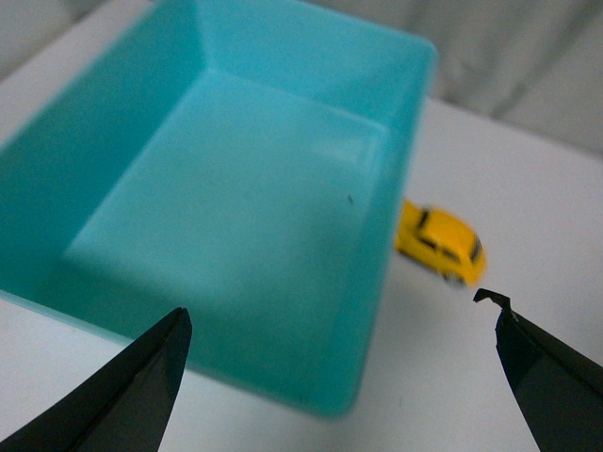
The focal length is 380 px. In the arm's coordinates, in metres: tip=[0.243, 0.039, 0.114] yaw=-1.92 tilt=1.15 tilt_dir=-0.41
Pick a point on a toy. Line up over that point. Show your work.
Toy: pixel (440, 243)
Going straight down, the gripper lands at: (268, 424)
Error right in the picture ≈ 0.130 m
Error up in the picture ≈ 0.133 m
Picture right, in the arm's axes = (cos(yaw), sin(yaw)) = (cos(-1.92), sin(-1.92)) = (-0.342, -0.940)
Picture up, in the arm's axes = (-sin(yaw), cos(yaw)) = (0.940, -0.342)
Move = error right × picture right + error up × picture up = 0.130 × (-0.342, -0.940) + 0.133 × (0.940, -0.342) = (0.081, -0.168) m
New position = tip + move = (0.243, 0.039) + (0.081, -0.168) = (0.324, -0.129) m
Distance to move = √(0.081² + (-0.168)²) = 0.187 m
Already lined up (within 0.02 m)? 0.187 ≥ 0.02, so no
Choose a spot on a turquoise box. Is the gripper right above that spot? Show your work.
Turquoise box: pixel (227, 188)
Going straight down, the gripper lands at: (268, 424)
Error right in the picture ≈ -0.052 m
Error up in the picture ≈ 0.201 m
Picture right, in the arm's axes = (cos(yaw), sin(yaw)) = (cos(-1.92), sin(-1.92)) = (-0.342, -0.940)
Picture up, in the arm's axes = (-sin(yaw), cos(yaw)) = (0.940, -0.342)
Move = error right × picture right + error up × picture up = -0.052 × (-0.342, -0.940) + 0.201 × (0.940, -0.342) = (0.207, -0.020) m
New position = tip + move = (0.243, 0.039) + (0.207, -0.020) = (0.450, 0.019) m
Distance to move = √(0.207² + (-0.020)²) = 0.208 m
Lined up (within 0.02 m)? 0.208 ≥ 0.02, so no
